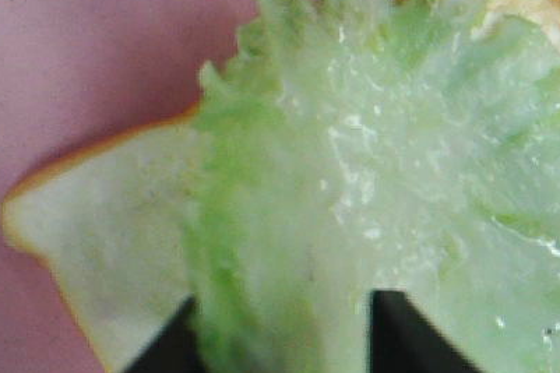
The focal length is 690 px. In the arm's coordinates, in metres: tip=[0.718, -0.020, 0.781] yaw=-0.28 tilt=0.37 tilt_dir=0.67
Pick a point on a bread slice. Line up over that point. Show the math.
Bread slice: pixel (115, 235)
Spot straight below the gripper: (291, 341)
Offset right in the picture ≈ -0.029 m
Offset up in the picture ≈ 0.015 m
Picture right, in the arm's axes = (cos(yaw), sin(yaw)) = (cos(-0.28), sin(-0.28)) = (0.961, -0.276)
Picture up, in the arm's axes = (-sin(yaw), cos(yaw)) = (0.276, 0.961)
Move = offset right * picture right + offset up * picture up = -0.029 * (0.961, -0.276) + 0.015 * (0.276, 0.961) = (-0.024, 0.022) m
New position = tip + move = (0.718, -0.020) + (-0.024, 0.022) = (0.694, 0.002) m
Distance to move = sqrt((-0.024)^2 + 0.022^2) = 0.033 m
Lined up already (within 0.02 m)? 0.033 >= 0.02, so no
